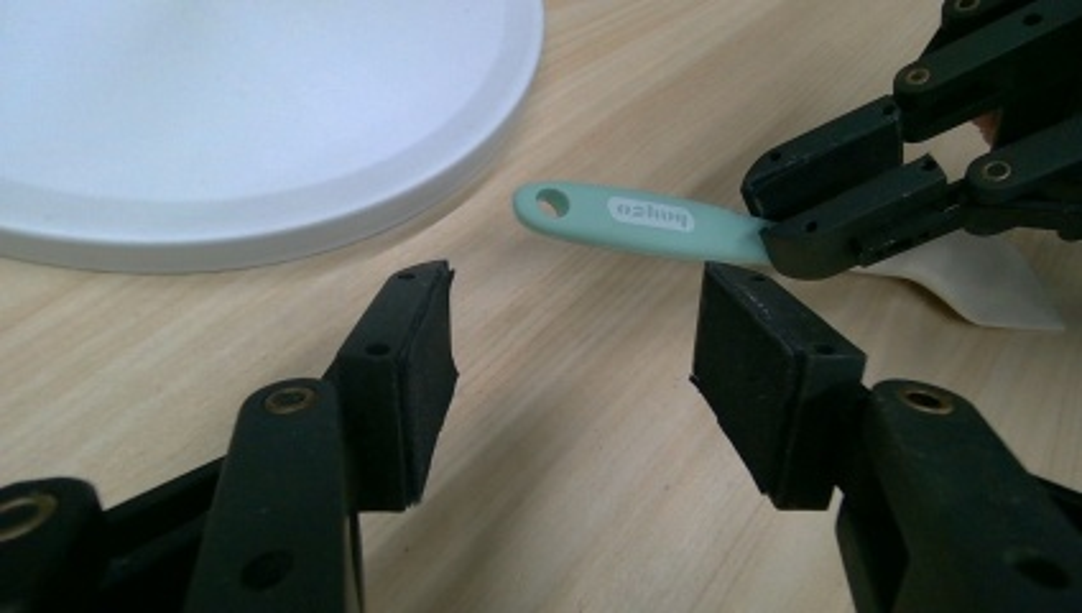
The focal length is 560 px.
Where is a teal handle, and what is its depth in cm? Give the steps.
Position in the image: (603, 215)
Opposite edges: (636, 252), (646, 191)
Size in the image = sqrt((646 - 636)^2 + (252 - 191)^2) = 62 px
Real size ≈ 1.5 cm
Distance from the camera = focal length * real size / size in the image = 560 * 1.5 / 62 = 13.5 cm
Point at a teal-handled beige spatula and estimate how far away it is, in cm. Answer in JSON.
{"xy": [970, 269], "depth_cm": 18.3}
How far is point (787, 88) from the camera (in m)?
0.225
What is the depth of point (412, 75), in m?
0.163
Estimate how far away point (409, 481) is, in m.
0.079
